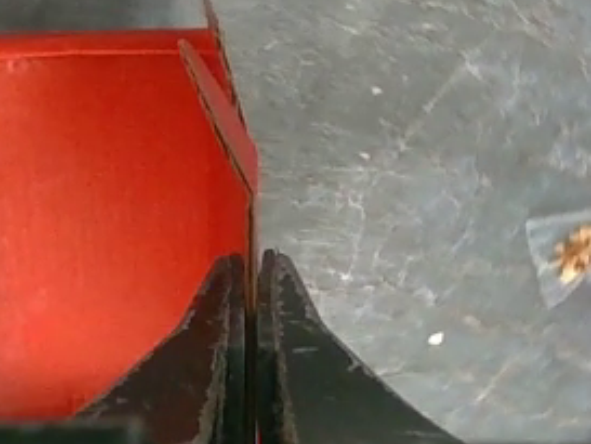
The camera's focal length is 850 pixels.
Is the surface at (293, 388) or the surface at (148, 98) the nearer one?
=> surface at (293, 388)
Need depth of the surface at (143, 241) from the camera. (in millimeters)
=> 244
delta depth the surface at (477, 397) vs the surface at (50, 401) in millimeters?
=> 160
Of the two, the surface at (156, 24) and the surface at (453, 234), which is closest to the camera?
=> surface at (156, 24)
